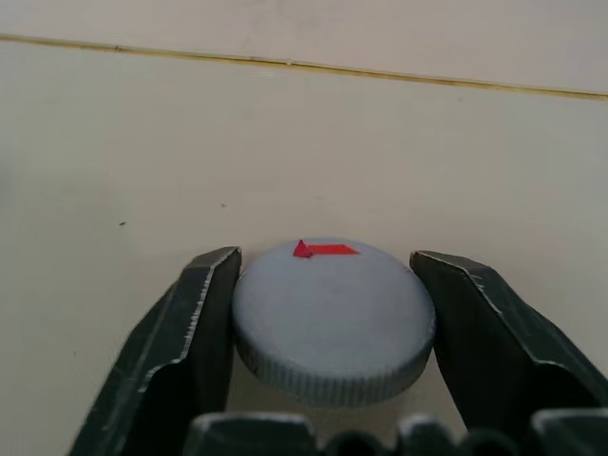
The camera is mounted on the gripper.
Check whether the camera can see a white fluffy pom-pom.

nope

What is the distance between the camera and the lid @ (332, 318)?

approx. 7.9 cm

